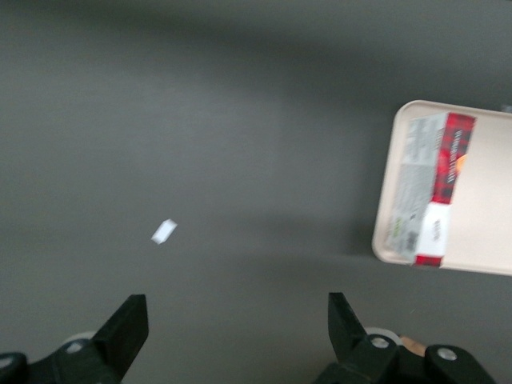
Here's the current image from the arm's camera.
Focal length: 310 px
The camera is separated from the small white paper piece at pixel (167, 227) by 20 inches.
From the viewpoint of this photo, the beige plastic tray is 21 inches away.
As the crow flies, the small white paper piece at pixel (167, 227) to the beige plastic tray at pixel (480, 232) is 21 inches.
